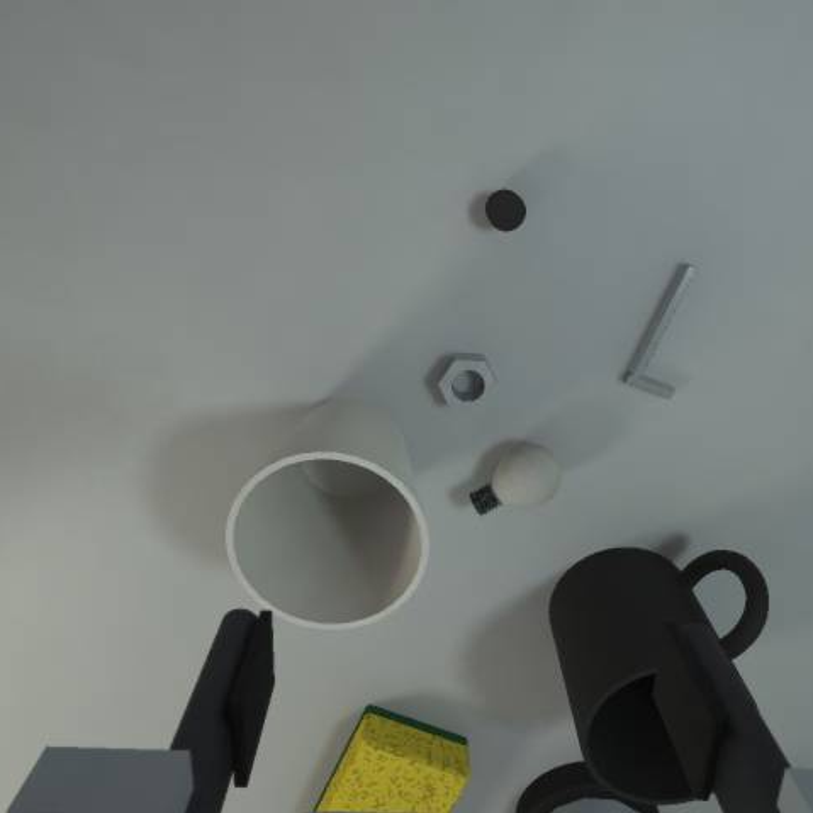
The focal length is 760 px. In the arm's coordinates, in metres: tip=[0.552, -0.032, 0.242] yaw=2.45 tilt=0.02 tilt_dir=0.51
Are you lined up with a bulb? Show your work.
Bulb: pixel (520, 479)
Spot straight below the gripper: (440, 297)
Offset right in the image ≈ 0.042 m
Offset up in the image ≈ -0.082 m
Image right, in the arm's axes = (cos(yaw), sin(yaw)) = (cos(2.45), sin(2.45)) = (-0.770, 0.638)
Image up, in the arm's axes = (-sin(yaw), cos(yaw)) = (-0.638, -0.770)
Move = offset right × image right + offset up × image up = 0.042 × (-0.770, 0.638) + (-0.082) × (-0.638, -0.770) = (0.020, 0.090) m
Goal = tip + move = (0.552, -0.032) + (0.020, 0.090) = (0.572, 0.058) m
Distance to move = √(0.020² + 0.090²) = 0.092 m
Lined up (within 0.02 m)? 0.092 ≥ 0.02, so no
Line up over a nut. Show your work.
Nut: pixel (467, 398)
Spot straight below the gripper: (440, 297)
Offset right in the image ≈ 0.015 m
Offset up in the image ≈ -0.048 m
Image right, in the arm's axes = (cos(yaw), sin(yaw)) = (cos(2.45), sin(2.45)) = (-0.770, 0.638)
Image up, in the arm's axes = (-sin(yaw), cos(yaw)) = (-0.638, -0.770)
Move = offset right × image right + offset up × image up = 0.015 × (-0.770, 0.638) + (-0.048) × (-0.638, -0.770) = (0.019, 0.047) m
Goal = tip + move = (0.552, -0.032) + (0.019, 0.047) = (0.571, 0.015) m
Distance to move = √(0.019² + 0.047²) = 0.051 m
Already lined up (within 0.02 m)? 0.051 ≥ 0.02, so no
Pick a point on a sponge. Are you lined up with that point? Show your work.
Sponge: pixel (398, 768)
Spot straight below the gripper: (440, 297)
Offset right in the image ≈ -0.013 m
Offset up in the image ≈ -0.267 m
Image right, in the arm's axes = (cos(yaw), sin(yaw)) = (cos(2.45), sin(2.45)) = (-0.770, 0.638)
Image up, in the arm's axes = (-sin(yaw), cos(yaw)) = (-0.638, -0.770)
Move = offset right × image right + offset up × image up = -0.013 × (-0.770, 0.638) + (-0.267) × (-0.638, -0.770) = (0.180, 0.197) m
Goal = tip + move = (0.552, -0.032) + (0.180, 0.197) = (0.732, 0.165) m
Distance to move = √(0.180² + 0.197²) = 0.267 m
Lined up (within 0.02 m)? 0.267 ≥ 0.02, so no
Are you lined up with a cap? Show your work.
Cap: pixel (504, 211)
Spot straight below the gripper: (440, 297)
Offset right in the image ≈ 0.026 m
Offset up in the image ≈ 0.044 m
Image right, in the arm's axes = (cos(yaw), sin(yaw)) = (cos(2.45), sin(2.45)) = (-0.770, 0.638)
Image up, in the arm's axes = (-sin(yaw), cos(yaw)) = (-0.638, -0.770)
Move = offset right × image right + offset up × image up = 0.026 × (-0.770, 0.638) + 0.044 × (-0.638, -0.770) = (-0.048, -0.017) m
Goal = tip + move = (0.552, -0.032) + (-0.048, -0.017) = (0.504, -0.049) m
Distance to move = √((-0.048)² + (-0.017)²) = 0.051 m
Lined up (within 0.02 m)? 0.051 ≥ 0.02, so no
